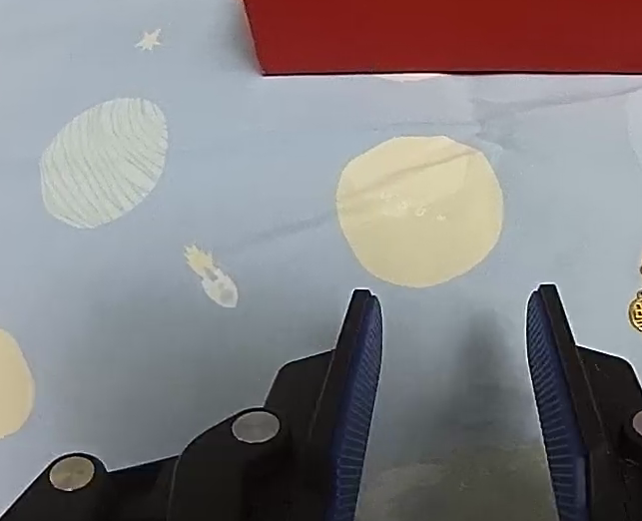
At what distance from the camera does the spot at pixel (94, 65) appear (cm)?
20.8 cm
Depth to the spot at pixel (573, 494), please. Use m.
0.075 m
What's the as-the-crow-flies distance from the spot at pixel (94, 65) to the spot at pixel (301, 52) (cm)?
8.3 cm
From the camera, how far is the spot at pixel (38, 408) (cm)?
15.7 cm
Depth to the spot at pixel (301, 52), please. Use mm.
181 mm
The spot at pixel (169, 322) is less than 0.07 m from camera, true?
no
